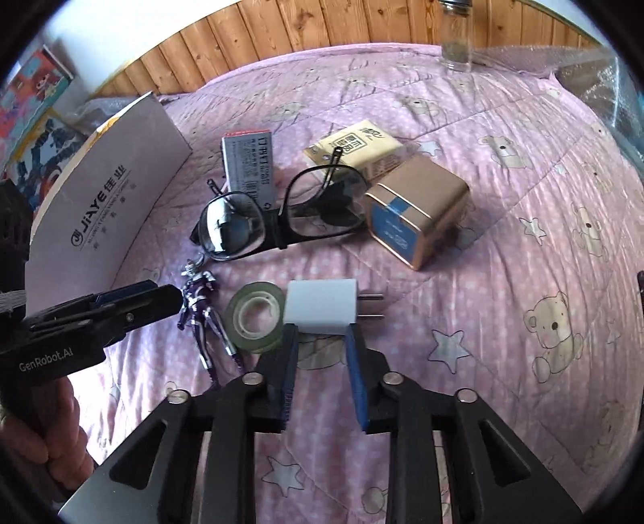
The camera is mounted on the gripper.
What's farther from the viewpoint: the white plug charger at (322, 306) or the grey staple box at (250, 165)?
the grey staple box
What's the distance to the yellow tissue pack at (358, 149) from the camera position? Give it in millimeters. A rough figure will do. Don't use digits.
one hundred ninety millimetres
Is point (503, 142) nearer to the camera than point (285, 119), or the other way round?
point (503, 142)
